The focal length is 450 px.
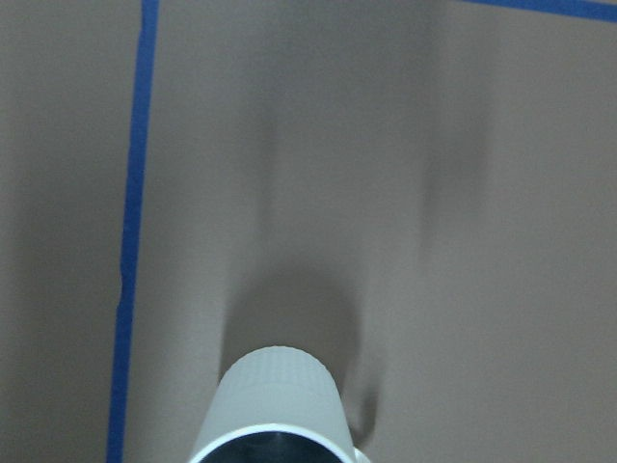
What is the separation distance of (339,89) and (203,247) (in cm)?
12.4

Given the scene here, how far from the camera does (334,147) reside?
265 millimetres

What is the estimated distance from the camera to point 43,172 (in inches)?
10.19

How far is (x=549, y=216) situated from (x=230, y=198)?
0.643 ft

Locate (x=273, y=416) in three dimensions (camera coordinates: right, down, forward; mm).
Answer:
(-16, 80, 191)

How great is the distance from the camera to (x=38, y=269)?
0.869 ft

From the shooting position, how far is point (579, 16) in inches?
10.36

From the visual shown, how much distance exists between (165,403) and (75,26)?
0.229m

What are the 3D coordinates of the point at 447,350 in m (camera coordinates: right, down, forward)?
(0.087, 0.076, 0.282)

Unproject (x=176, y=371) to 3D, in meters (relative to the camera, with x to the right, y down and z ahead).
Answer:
(-0.082, 0.088, 0.276)

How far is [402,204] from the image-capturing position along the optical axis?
27.1cm

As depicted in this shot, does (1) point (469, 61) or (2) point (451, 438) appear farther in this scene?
(2) point (451, 438)

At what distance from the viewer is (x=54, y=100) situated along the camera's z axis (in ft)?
0.836

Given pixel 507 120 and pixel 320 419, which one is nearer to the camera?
pixel 320 419

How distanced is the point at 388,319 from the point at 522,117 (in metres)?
0.147

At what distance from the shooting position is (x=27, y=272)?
265 millimetres

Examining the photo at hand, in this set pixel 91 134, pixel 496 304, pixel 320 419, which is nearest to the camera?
pixel 320 419

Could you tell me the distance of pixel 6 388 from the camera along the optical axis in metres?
0.272

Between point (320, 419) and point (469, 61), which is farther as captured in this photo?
point (469, 61)

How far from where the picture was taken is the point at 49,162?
25.8 centimetres

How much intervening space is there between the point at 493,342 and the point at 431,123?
0.143m

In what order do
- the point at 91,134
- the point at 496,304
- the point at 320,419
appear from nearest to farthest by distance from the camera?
the point at 320,419
the point at 91,134
the point at 496,304

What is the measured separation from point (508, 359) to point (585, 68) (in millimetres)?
184
